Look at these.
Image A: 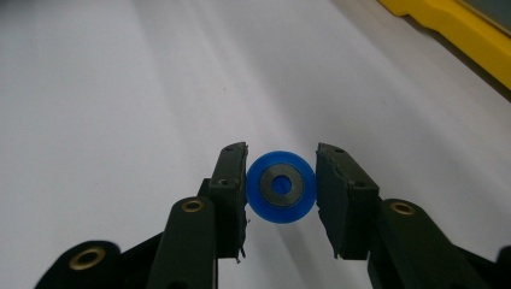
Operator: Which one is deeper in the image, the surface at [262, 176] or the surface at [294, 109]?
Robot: surface at [294, 109]
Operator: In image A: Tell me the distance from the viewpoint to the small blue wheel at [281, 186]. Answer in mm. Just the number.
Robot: 87
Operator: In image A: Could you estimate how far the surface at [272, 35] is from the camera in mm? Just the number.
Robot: 201
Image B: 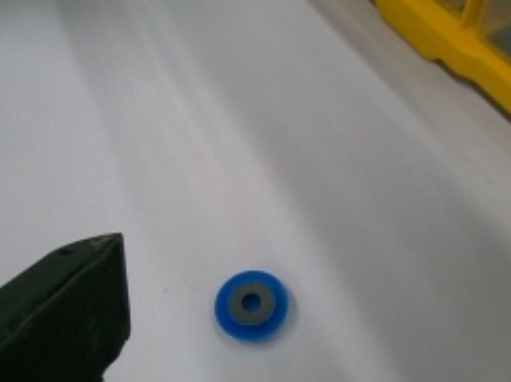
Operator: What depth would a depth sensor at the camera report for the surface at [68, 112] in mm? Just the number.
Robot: 265
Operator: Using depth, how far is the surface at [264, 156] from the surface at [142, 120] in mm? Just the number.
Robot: 72
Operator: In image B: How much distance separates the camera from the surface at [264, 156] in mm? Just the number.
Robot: 231
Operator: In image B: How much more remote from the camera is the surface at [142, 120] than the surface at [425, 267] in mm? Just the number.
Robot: 70
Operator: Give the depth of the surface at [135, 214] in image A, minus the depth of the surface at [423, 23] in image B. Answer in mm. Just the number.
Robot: -102
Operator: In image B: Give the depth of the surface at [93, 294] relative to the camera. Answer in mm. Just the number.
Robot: 78
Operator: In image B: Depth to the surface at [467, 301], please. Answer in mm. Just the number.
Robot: 175
